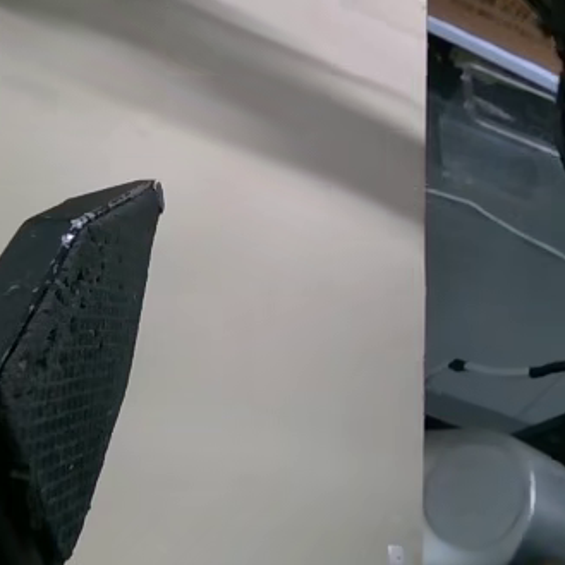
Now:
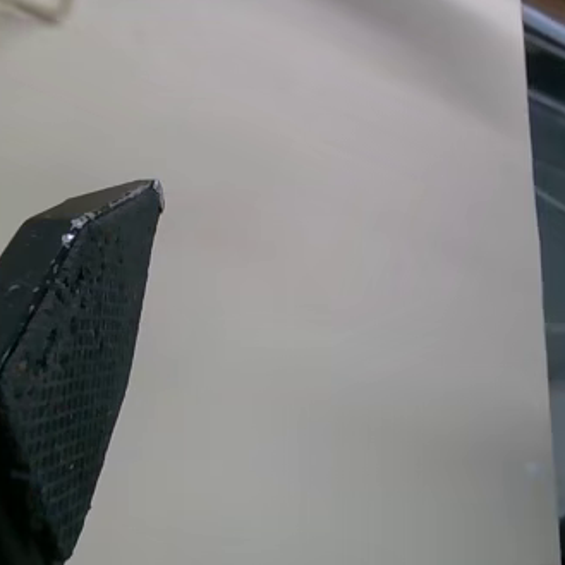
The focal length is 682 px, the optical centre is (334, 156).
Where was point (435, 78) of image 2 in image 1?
[322, 123]
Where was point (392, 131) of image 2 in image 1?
[266, 183]
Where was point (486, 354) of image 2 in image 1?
[353, 427]
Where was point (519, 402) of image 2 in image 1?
[388, 480]
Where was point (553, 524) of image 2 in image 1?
out of view
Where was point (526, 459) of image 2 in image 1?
[391, 547]
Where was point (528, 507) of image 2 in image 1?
out of view
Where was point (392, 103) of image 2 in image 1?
[270, 153]
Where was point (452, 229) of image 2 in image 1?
[326, 287]
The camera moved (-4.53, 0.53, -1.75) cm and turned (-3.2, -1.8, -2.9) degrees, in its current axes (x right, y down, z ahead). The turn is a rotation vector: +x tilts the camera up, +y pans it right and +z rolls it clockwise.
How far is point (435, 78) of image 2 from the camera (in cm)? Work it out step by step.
Same point in image 1: (322, 123)
Lens distortion: small
Corrected for the turn = (322, 123) rotated by (3.2, 1.8, 2.9) degrees = (346, 85)
Parallax in x = 346 - 435 = -89 px
Pixels from centre = 346 - 334 = 12 px
Depth = (focal length * move right - pixels from centre * move ahead) / parallax = (682 * (-4.53) - 12 * (-1.75)) / (-89) = (-3089.46 - (-21)) / (-89) = -3068.46 / (-89) = 34.5 cm
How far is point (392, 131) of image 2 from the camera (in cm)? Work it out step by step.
Same point in image 1: (266, 183)
Lens distortion: small
Corrected for the turn = (266, 183) rotated by (3.2, 1.8, 2.9) degrees = (287, 142)
Parallax in x = 287 - 392 = -105 px
Pixels from centre = 287 - 334 = -47 px
Depth = (focal length * move right - pixels from centre * move ahead) / parallax = (682 * (-4.53) - (-47) * (-1.75)) / (-105) = (-3089.46 - 82.25) / (-105) = -3171.71 / (-105) = 30.2 cm
